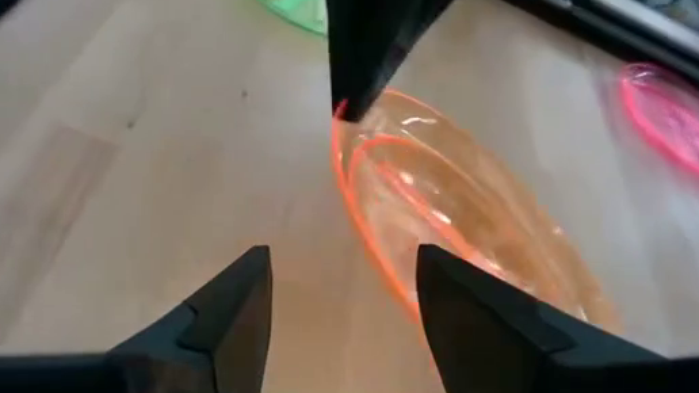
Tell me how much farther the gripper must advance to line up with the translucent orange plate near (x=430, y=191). Roughly 0.184 m.
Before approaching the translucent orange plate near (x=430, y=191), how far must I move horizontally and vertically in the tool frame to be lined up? Go 0.076 m to the right and 0.042 m down.
